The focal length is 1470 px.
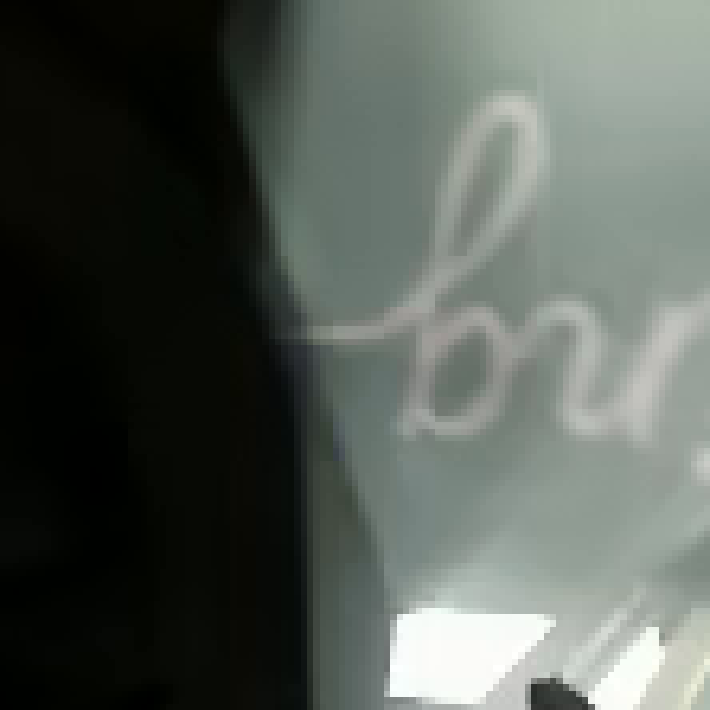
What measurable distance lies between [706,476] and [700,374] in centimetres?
1.3

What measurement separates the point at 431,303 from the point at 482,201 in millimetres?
17

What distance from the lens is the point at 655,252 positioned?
16.4 cm

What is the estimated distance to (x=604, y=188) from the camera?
0.16 meters

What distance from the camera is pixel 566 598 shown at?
19.2 centimetres

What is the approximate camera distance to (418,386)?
0.19m

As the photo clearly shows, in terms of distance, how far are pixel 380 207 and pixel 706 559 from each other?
59 millimetres

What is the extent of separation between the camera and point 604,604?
189mm

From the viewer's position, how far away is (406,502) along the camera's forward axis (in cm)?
20.2

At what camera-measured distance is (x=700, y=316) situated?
6.43 inches

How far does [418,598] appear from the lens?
0.683 ft

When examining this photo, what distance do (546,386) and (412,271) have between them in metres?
0.02

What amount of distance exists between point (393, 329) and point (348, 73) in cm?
3.3

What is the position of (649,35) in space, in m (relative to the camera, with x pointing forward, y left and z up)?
(0.154, -0.030, 0.033)

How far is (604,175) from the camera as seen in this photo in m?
0.16

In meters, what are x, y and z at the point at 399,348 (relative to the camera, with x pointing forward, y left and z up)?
(0.192, -0.006, 0.001)

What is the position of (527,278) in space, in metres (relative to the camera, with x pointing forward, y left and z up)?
(0.175, -0.021, 0.009)
